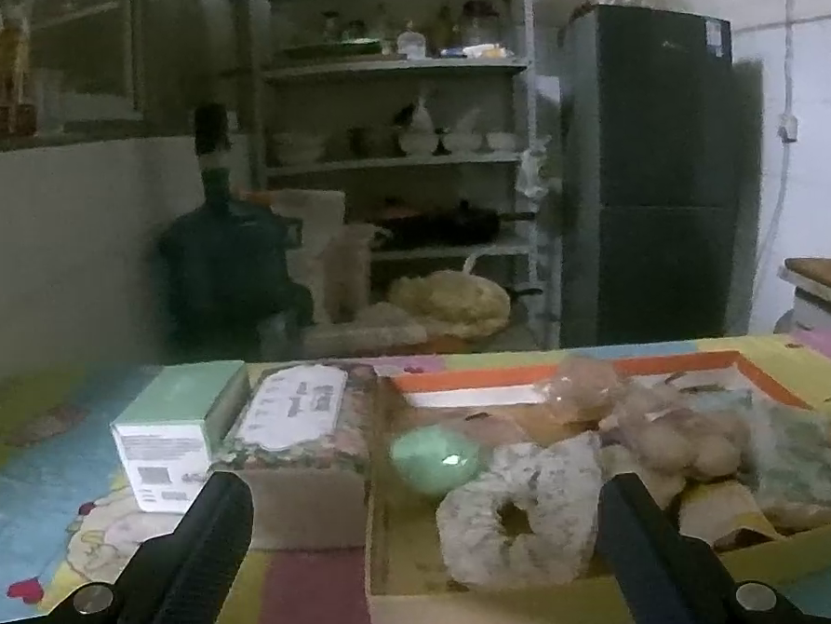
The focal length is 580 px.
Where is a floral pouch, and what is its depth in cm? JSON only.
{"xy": [797, 451], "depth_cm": 26.6}
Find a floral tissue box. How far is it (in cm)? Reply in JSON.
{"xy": [303, 436], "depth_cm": 29.7}
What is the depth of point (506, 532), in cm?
29.3
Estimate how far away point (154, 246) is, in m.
1.03
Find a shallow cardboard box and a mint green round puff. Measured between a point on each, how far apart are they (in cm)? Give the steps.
Shallow cardboard box: pixel (572, 607), depth: about 22.2 cm
Mint green round puff: pixel (436, 458), depth: about 31.2 cm
Offset across the image: about 7.6 cm
Depth offset = 31.2 - 22.2 = 9.0 cm
Distance = sqrt(offset across the image^2 + depth offset^2) = sqrt(7.6^2 + 9.0^2) = 11.8 cm
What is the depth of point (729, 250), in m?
2.04
